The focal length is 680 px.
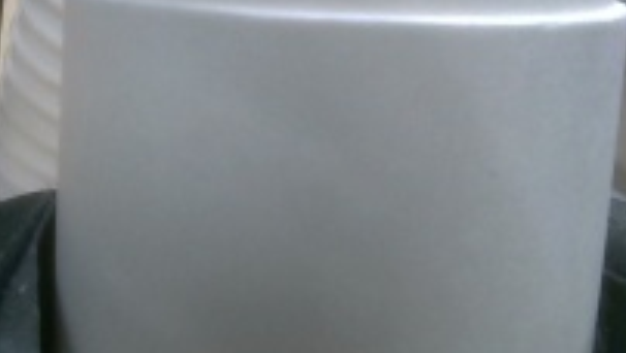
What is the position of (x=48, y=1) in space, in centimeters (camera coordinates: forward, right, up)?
(23.5, -9.6, 6.3)

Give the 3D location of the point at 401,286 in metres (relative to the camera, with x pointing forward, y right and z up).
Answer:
(0.054, 0.007, -0.009)

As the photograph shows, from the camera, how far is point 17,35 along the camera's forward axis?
0.252m

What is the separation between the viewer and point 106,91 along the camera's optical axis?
0.195 ft

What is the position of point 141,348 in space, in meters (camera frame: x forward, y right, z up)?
(0.059, -0.015, -0.015)

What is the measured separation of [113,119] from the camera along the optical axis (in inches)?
2.31

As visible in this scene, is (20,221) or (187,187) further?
(20,221)

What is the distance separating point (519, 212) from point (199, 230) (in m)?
0.026

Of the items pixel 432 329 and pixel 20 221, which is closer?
pixel 432 329

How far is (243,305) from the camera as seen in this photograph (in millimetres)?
54

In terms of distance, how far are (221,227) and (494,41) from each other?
0.025m

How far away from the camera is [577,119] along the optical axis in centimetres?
5.9

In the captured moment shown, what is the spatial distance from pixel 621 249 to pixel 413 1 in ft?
0.151

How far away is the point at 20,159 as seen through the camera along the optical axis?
0.881ft

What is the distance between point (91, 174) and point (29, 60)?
0.694 feet

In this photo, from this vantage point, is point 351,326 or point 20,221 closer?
point 351,326

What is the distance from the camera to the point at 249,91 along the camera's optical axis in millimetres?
50

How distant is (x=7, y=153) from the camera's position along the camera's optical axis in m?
0.272

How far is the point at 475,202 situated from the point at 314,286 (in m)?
0.014

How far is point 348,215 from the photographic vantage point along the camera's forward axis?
5.2 centimetres
